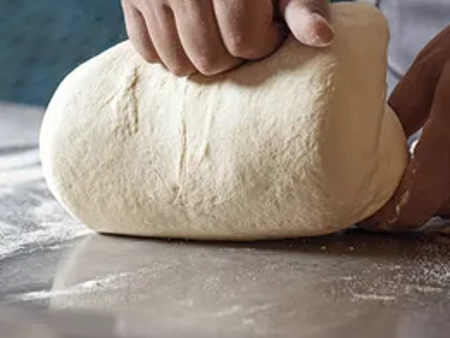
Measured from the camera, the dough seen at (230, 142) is 87.0cm away.
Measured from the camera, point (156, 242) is 92.0cm away.
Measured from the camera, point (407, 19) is 110.4cm away.
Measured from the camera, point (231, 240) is 91.0cm away.
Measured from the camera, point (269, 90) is 86.8cm away.
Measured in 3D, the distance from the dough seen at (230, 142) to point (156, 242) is 7.9cm.
